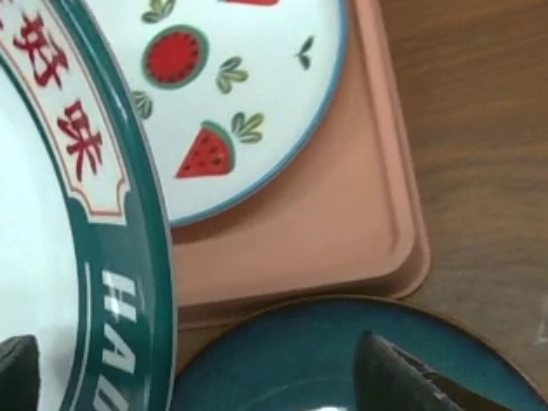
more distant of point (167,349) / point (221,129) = point (221,129)
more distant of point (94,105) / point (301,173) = point (301,173)
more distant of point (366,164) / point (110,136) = point (366,164)
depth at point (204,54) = 39.5 cm
